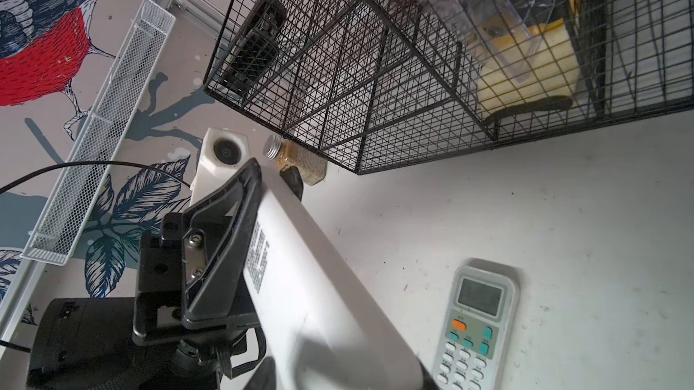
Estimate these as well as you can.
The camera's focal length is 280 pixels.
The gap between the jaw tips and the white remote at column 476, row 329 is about 7.7 in.
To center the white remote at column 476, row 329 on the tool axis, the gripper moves 4.7 in right and 4.3 in down.
